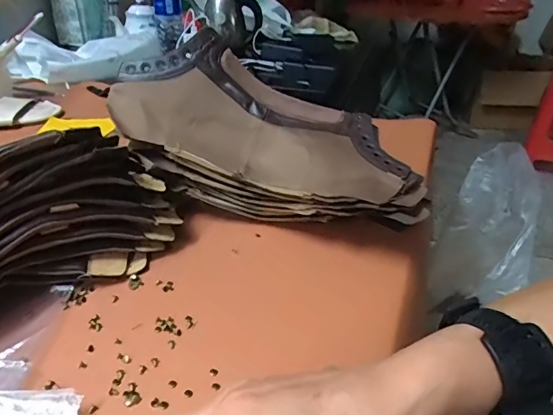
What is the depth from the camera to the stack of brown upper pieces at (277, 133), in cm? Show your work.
Opposite edges: (128, 63), (416, 223)
Real span across the line of sight ≈ 35.5 cm
Span in pixels = sqrt((416 - 128)^2 + (223 - 63)^2) = 329 px
Focal length ≈ 450 px
Distance from the camera = focal length * real span / span in pixels = 450 * 35.5 / 329 = 48.6 cm
